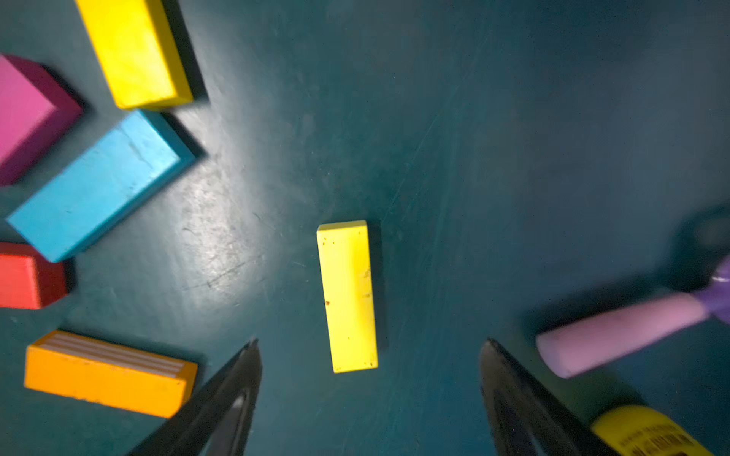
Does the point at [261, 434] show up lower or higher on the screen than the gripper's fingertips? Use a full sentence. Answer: In the image, the point at [261, 434] appears lower than the gripper's fingertips.
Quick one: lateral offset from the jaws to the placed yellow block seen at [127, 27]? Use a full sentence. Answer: The left/right displacement of the placed yellow block seen at [127, 27] relative to the tool tip is 11.6 cm left.
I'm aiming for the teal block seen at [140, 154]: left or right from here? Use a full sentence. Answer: In the photo, the teal block seen at [140, 154] is found to the left of the gripper.
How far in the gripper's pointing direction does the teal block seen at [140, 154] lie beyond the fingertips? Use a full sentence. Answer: The remaining forward travel before the fingers are even with the teal block seen at [140, 154] is 7.0 cm.
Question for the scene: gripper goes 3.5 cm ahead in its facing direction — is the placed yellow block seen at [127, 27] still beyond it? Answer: yes
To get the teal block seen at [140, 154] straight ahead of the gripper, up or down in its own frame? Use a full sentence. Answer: In the tool frame, the vertical direction toward the teal block seen at [140, 154] is up.
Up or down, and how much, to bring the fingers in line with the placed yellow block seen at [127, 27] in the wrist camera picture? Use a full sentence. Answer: The end-effector-frame vertical offset from the gripper line to the placed yellow block seen at [127, 27] comes out to 11.0 cm up.
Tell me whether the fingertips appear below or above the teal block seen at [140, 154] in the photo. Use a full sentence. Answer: The fingertips appear below the teal block seen at [140, 154] in the photo.
